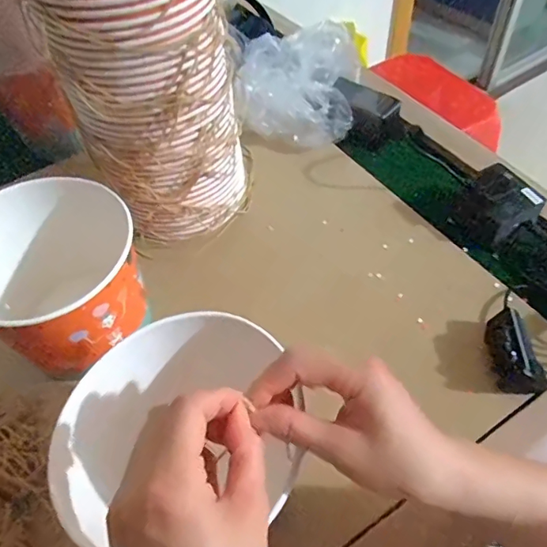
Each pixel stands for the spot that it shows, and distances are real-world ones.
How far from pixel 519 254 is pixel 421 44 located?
6.310 ft

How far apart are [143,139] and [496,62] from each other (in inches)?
83.04

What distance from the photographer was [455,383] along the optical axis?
455 millimetres

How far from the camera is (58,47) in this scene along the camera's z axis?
0.40 m

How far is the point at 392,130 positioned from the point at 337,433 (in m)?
0.47

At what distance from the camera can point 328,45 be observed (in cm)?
66.3

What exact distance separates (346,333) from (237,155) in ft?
0.77

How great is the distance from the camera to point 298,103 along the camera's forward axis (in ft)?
2.09

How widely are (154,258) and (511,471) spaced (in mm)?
405

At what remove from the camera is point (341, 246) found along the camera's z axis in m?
0.56

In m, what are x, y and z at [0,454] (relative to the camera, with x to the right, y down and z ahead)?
(-0.229, 0.152, 0.409)

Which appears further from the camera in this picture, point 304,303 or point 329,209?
point 329,209

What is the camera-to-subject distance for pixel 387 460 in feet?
0.83

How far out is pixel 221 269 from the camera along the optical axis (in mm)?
551

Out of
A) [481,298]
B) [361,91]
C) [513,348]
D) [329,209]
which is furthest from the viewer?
[361,91]

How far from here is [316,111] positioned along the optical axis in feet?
2.08

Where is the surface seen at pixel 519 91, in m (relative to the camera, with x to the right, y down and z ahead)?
(1.073, -0.794, 2.124)

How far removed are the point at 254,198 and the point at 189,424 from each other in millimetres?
427

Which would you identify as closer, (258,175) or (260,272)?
(260,272)

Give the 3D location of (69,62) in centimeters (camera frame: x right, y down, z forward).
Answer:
(-17.4, -17.9, 41.5)

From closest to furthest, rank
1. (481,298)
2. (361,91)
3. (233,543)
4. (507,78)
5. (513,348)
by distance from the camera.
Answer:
1. (233,543)
2. (513,348)
3. (481,298)
4. (361,91)
5. (507,78)

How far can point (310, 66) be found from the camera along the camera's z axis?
64.6 cm

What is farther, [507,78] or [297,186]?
[507,78]
